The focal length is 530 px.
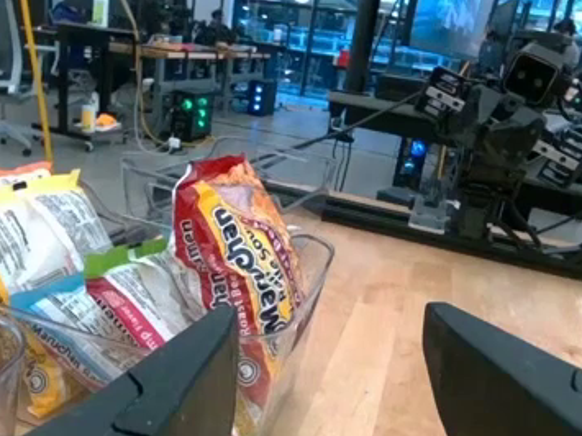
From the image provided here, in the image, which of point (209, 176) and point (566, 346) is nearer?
point (209, 176)

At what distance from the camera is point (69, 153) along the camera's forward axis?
12.989 feet

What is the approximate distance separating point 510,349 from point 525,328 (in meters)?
0.512

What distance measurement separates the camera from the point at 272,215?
0.355 meters

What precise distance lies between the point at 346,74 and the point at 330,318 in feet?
2.742

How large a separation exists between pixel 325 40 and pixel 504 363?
17.505ft

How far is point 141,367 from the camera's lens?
7.5cm

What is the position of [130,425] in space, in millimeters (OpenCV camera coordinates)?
(-18, 24, 60)

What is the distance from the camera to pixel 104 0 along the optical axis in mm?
3922

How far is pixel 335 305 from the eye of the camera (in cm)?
52.9

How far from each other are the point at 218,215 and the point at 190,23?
5.162 m

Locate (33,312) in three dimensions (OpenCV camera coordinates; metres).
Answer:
(-0.156, 0.057, 0.315)

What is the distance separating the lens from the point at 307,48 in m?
5.167

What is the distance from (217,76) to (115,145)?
4.628ft

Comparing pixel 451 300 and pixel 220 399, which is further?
pixel 451 300

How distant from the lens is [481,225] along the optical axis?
735 millimetres

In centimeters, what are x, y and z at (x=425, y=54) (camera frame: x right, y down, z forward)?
(29.8, -36.3, 119.5)

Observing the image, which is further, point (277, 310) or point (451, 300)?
point (451, 300)

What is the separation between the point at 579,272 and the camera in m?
0.698

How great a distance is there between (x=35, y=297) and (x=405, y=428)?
261 millimetres

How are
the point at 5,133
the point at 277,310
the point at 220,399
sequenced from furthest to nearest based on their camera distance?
the point at 5,133 > the point at 277,310 > the point at 220,399

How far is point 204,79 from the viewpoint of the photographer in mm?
5117

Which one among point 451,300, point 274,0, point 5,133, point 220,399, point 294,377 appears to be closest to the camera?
point 220,399
